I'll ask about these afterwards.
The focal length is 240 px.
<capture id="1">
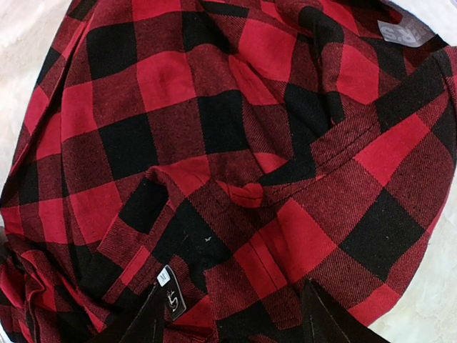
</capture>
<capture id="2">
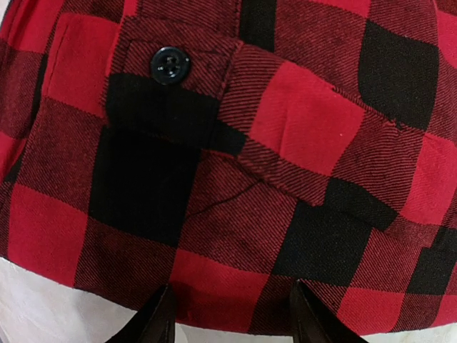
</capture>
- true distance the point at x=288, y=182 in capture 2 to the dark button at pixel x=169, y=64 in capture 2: 0.059 m
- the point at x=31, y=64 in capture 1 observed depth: 0.206 m
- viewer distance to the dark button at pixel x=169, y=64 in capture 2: 0.077 m
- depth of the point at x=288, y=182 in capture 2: 0.087 m
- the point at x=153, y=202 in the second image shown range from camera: 0.088 m
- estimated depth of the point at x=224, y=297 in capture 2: 0.092 m
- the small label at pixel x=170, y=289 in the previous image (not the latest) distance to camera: 0.150 m
